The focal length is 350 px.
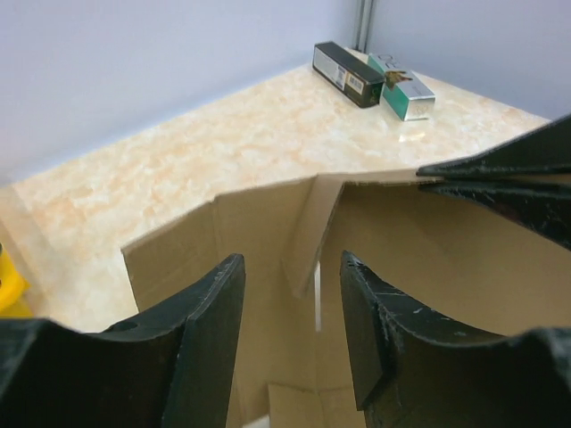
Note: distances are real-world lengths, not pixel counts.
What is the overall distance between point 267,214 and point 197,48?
478mm

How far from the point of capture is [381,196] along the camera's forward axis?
22.3 centimetres

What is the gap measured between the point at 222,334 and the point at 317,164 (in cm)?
40.9

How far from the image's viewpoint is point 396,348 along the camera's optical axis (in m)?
0.066

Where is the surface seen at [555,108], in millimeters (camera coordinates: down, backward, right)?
(-190, -616, 474)

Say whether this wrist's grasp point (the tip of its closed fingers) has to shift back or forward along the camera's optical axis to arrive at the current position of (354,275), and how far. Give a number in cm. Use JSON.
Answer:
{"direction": "back", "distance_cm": 3.7}

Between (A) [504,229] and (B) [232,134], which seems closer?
(A) [504,229]

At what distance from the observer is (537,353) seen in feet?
0.108

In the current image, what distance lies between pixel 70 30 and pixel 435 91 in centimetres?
59.1

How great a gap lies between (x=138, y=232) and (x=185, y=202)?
0.215 ft

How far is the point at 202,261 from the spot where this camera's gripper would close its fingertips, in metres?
0.063

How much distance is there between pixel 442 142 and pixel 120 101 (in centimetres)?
49.4

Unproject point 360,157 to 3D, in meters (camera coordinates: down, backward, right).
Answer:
(-0.083, -0.503, 0.102)

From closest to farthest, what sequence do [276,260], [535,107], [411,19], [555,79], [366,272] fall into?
[366,272] < [276,260] < [555,79] < [535,107] < [411,19]

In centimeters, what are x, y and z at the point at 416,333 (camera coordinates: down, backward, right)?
(2.1, -6.2, 2.3)

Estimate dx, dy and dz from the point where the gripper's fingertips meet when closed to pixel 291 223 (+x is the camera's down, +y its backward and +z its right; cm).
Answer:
(-1.4, -6.0, 0.0)

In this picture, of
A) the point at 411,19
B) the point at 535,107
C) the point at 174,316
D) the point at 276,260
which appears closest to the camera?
the point at 174,316

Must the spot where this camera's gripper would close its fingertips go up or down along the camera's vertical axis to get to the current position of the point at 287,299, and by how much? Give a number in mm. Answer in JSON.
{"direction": "down", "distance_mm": 38}

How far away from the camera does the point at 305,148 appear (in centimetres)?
51.8

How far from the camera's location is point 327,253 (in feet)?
0.761

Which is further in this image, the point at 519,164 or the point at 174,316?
the point at 519,164

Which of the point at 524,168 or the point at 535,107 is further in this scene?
the point at 535,107

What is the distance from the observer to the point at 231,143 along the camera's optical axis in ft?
1.728

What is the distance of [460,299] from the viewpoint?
0.252 m

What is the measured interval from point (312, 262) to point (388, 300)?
8.5 centimetres

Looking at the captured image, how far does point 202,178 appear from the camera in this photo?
18.41 inches

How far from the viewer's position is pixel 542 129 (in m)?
0.115
